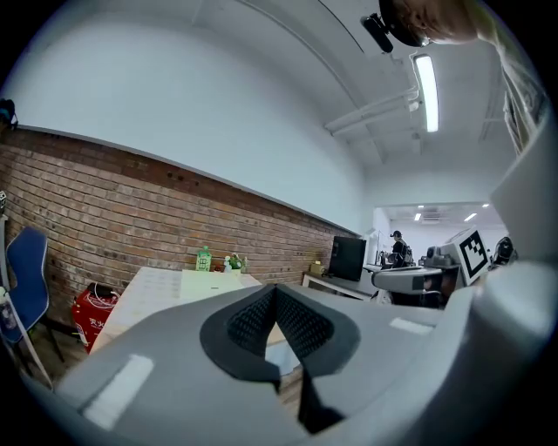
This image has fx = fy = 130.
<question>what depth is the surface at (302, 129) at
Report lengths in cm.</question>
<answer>about 132.3 centimetres</answer>
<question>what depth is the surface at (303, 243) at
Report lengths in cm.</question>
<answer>about 151.1 centimetres</answer>
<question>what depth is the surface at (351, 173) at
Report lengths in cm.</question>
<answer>about 221.2 centimetres</answer>
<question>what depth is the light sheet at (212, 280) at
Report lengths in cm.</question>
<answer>about 64.4 centimetres</answer>
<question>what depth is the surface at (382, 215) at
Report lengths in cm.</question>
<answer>about 315.0 centimetres</answer>
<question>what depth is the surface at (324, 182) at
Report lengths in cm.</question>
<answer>about 156.6 centimetres</answer>
